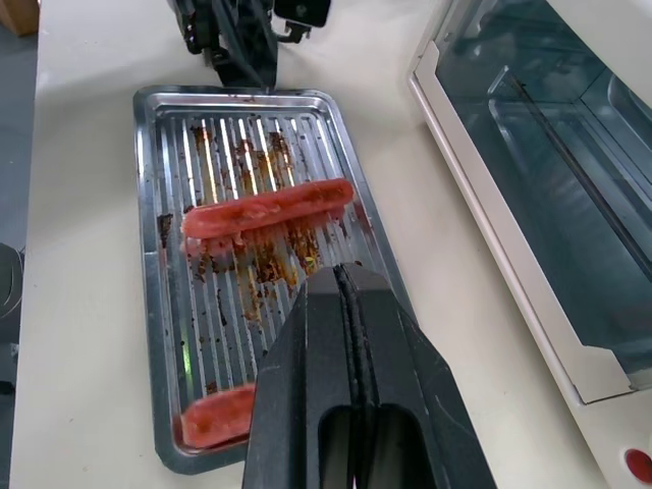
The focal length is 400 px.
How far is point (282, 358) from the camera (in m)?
0.07
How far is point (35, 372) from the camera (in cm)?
19.5
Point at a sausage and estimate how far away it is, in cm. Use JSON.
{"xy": [229, 218], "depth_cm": 23.0}
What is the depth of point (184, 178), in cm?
26.6
